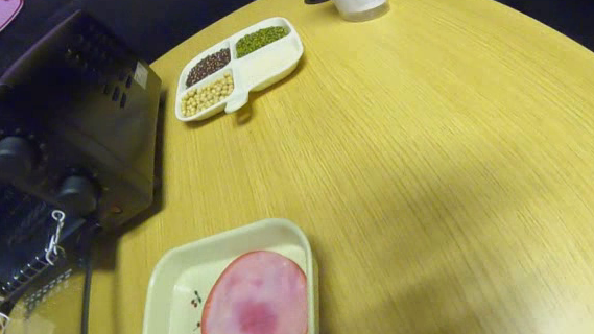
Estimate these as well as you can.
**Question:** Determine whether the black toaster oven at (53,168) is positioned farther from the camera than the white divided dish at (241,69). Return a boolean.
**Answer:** False

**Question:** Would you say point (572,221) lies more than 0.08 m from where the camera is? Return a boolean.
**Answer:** True

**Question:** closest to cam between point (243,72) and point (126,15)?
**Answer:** point (243,72)

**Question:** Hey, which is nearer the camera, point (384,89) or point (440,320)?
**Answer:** point (440,320)

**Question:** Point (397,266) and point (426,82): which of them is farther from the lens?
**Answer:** point (426,82)

